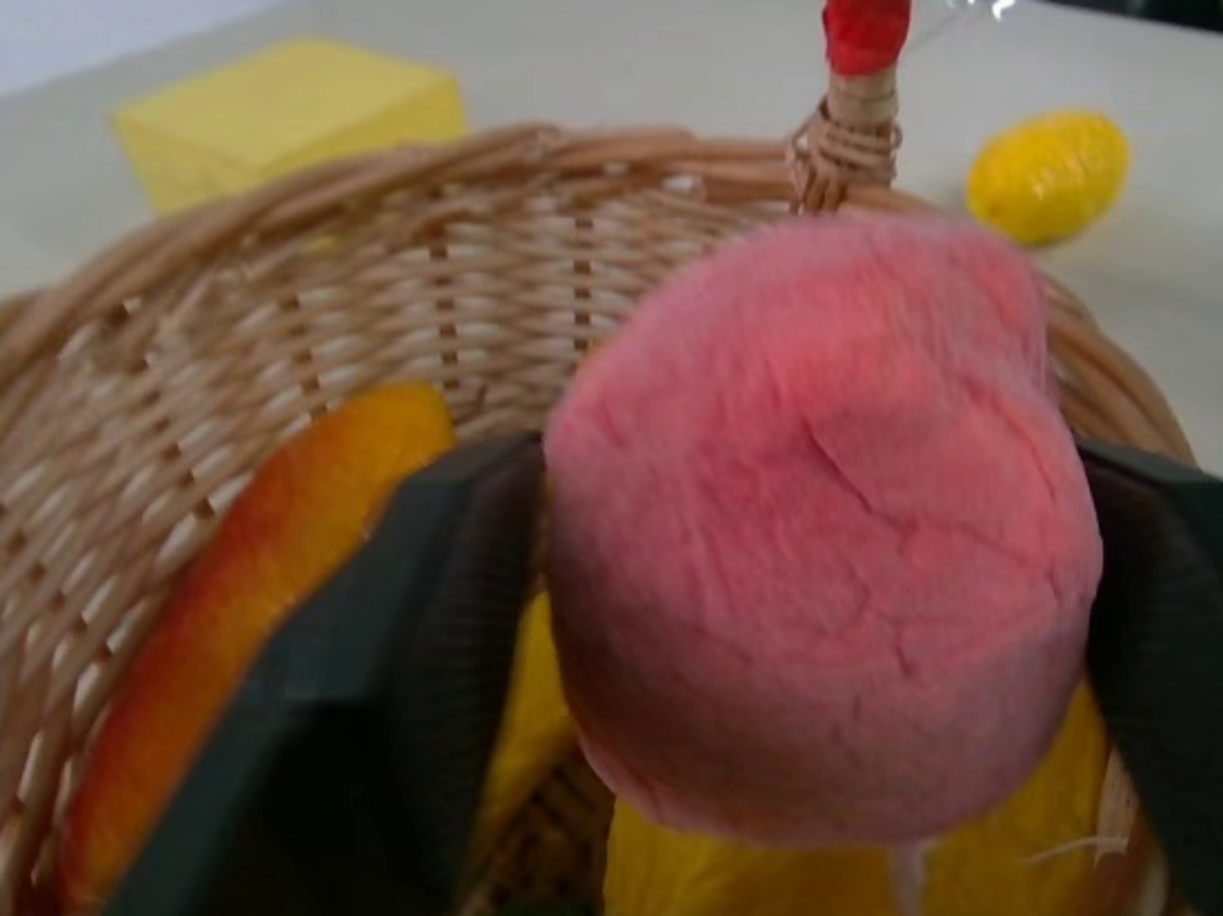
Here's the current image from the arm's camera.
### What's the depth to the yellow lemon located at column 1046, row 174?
34.5 centimeters

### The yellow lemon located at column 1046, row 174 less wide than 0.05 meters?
no

